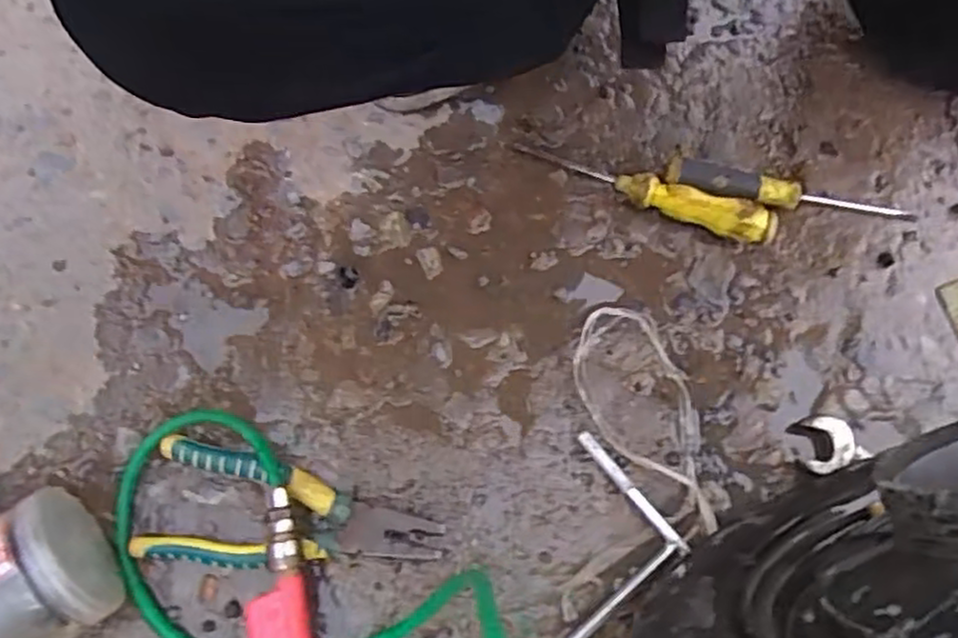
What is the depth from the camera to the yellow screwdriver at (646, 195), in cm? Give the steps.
Edges: (514, 147), (777, 222)
Actual span across the view ≈ 21.2 cm
Span in pixels = √((777 - 514)² + (222 - 147)²) = 273 px
Focal length ≈ 740 px
Depth = focal length × actual span / span in pixels = 740 × 21.2 / 273 = 57.5 cm
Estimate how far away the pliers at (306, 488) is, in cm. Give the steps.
Edges: (159, 453), (445, 529)
Actual span across the view ≈ 19.0 cm
Span in pixels = √((445 - 159)² + (529 - 453)²) = 296 px
Depth = focal length × actual span / span in pixels = 740 × 19.0 / 296 = 47.5 cm
